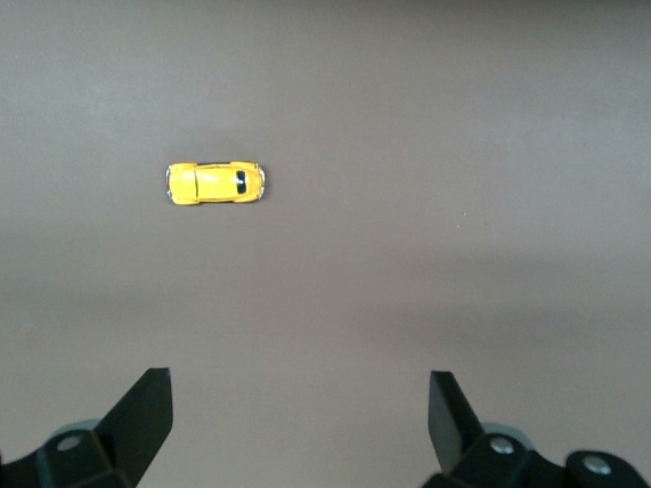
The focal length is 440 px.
Can you tell me how I should move the hand, sideways, vertically and forward or back, to get to the yellow beetle car at (222, 181)? No need to be exact. Write numbers in words. Eleven centimetres to the left, six centimetres up, thirty-three centimetres forward
